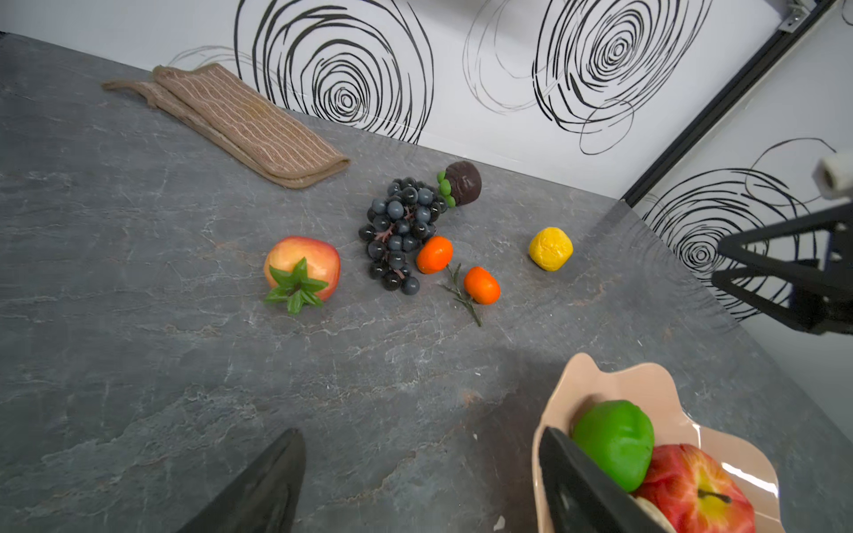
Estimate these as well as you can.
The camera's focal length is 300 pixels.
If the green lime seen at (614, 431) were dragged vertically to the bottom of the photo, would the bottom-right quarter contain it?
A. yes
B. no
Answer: A
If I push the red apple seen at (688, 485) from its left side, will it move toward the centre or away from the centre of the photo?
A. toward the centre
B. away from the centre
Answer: B
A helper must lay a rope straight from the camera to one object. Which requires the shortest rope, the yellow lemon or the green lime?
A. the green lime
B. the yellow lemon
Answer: A
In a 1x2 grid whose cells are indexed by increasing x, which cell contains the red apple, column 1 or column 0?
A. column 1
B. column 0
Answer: A
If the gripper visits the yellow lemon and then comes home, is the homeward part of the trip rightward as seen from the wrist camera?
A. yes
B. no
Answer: B
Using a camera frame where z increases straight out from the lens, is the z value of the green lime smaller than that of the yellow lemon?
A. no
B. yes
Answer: B
